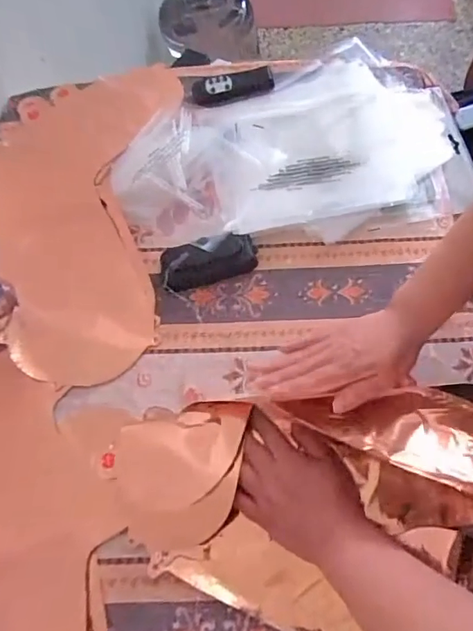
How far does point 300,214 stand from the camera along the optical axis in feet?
1.807

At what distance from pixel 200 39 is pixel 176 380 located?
3.528 ft

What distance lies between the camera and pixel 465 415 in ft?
1.400

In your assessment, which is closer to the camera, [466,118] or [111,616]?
[111,616]

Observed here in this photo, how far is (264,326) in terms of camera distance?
534 millimetres

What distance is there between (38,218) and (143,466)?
1.083 ft

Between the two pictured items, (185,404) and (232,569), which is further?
(185,404)

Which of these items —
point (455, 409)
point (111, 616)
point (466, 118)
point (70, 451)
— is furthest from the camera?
point (466, 118)

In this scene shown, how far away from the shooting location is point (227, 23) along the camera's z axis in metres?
1.209

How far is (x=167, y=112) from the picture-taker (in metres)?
0.633

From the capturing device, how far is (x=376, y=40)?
4.738 ft

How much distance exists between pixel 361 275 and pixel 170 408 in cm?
24.7

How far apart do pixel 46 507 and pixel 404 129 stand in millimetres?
566

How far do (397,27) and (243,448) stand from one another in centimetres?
154.8

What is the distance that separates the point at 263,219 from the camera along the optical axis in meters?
0.556

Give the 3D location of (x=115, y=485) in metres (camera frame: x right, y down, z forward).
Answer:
(-0.102, 0.150, 0.509)

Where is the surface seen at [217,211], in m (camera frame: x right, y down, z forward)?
(-0.017, -0.134, 0.588)

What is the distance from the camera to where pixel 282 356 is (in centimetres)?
50.8

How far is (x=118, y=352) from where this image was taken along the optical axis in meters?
0.555

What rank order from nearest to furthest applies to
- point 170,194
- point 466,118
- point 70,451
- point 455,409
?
point 455,409
point 70,451
point 170,194
point 466,118

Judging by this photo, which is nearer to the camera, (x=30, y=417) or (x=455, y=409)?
(x=455, y=409)

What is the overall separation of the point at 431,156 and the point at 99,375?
17.95 inches

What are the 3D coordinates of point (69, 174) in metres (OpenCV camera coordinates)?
(-0.206, -0.191, 0.650)
